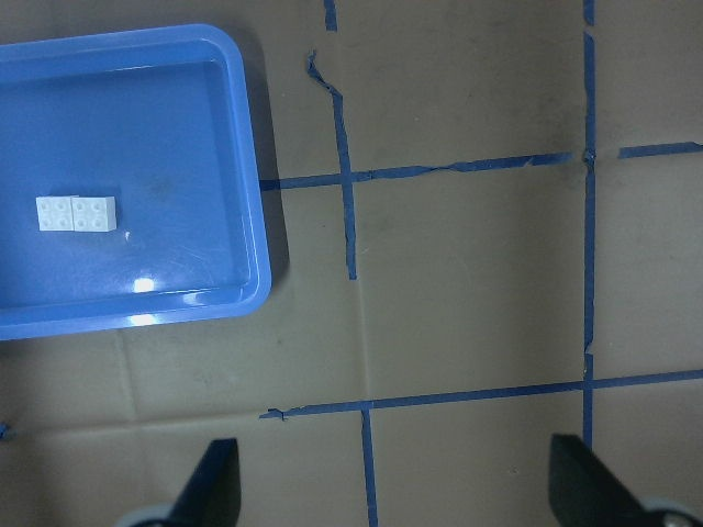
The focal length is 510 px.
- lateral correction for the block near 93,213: Left.
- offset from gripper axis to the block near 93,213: Left 10.2 inches and up 3.0 inches.
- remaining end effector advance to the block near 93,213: 12.9 inches.
